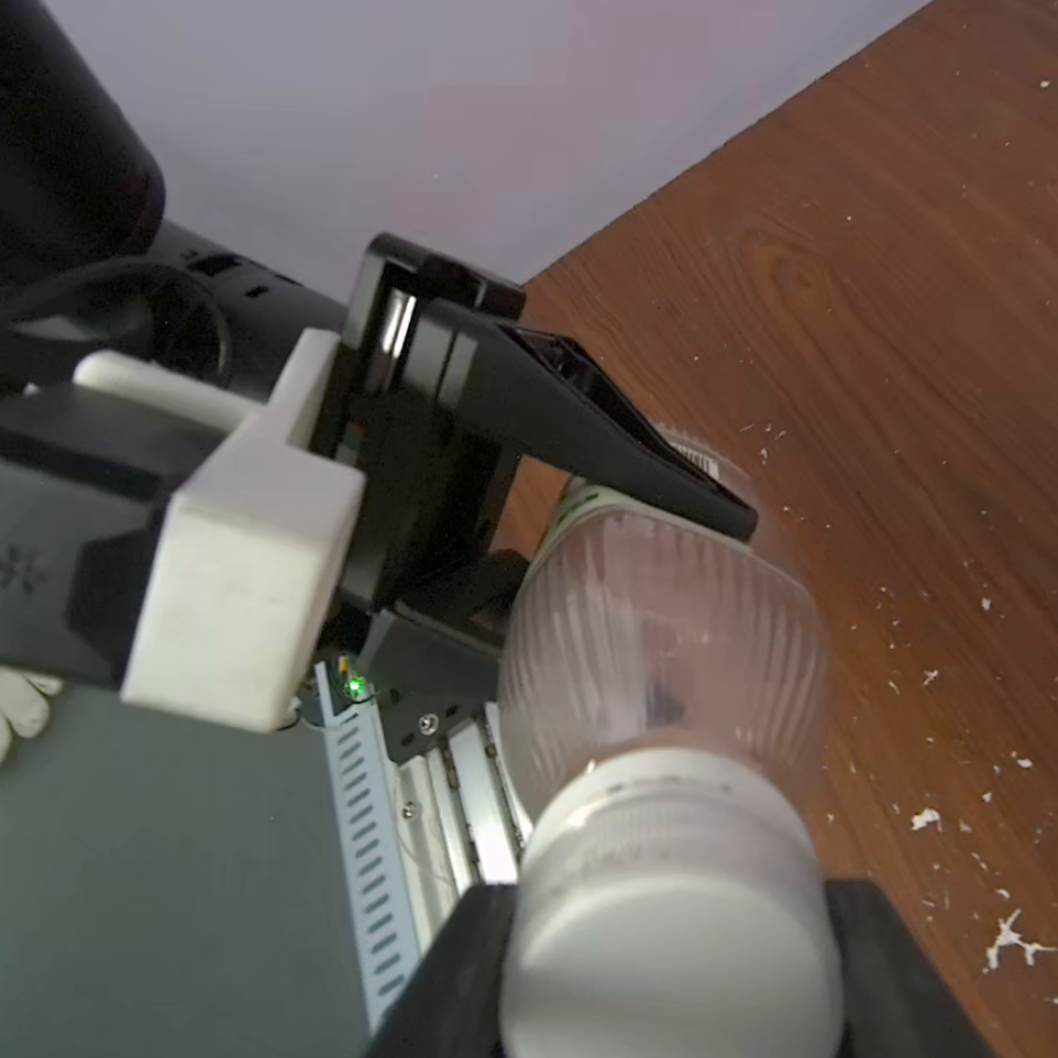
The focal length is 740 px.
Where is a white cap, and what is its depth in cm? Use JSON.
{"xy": [672, 990], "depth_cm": 8.1}
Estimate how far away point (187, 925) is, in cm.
48.7
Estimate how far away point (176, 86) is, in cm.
49.8
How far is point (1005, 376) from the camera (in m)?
0.476
